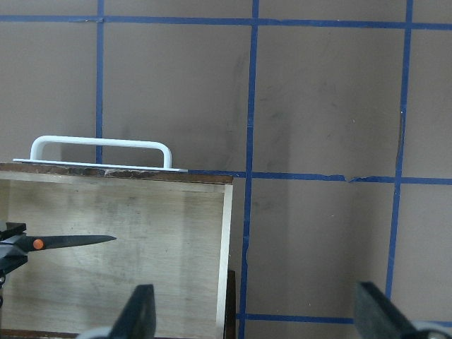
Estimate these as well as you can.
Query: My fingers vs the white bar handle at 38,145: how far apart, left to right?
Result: left 262 millimetres
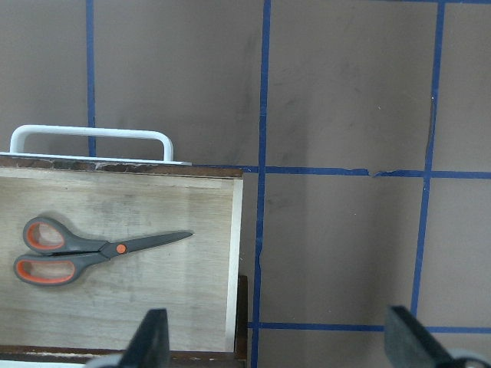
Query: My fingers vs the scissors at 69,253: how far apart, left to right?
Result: left 209 millimetres
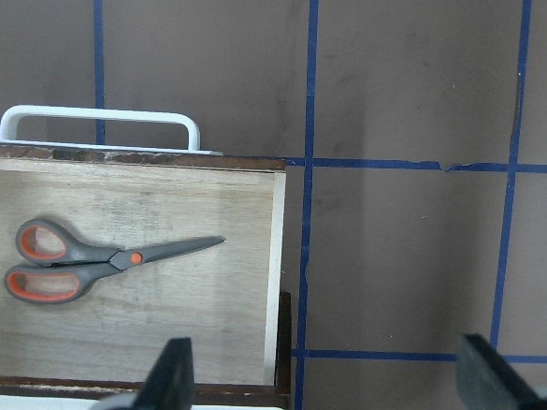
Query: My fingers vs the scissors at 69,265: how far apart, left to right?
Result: left 211 millimetres
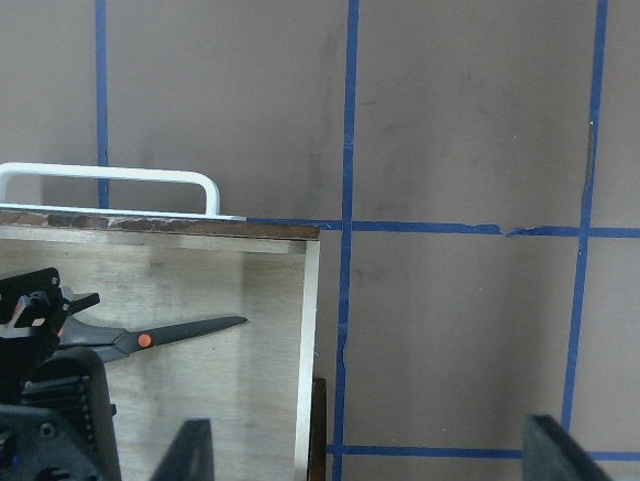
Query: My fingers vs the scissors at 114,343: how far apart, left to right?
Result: left 173 millimetres
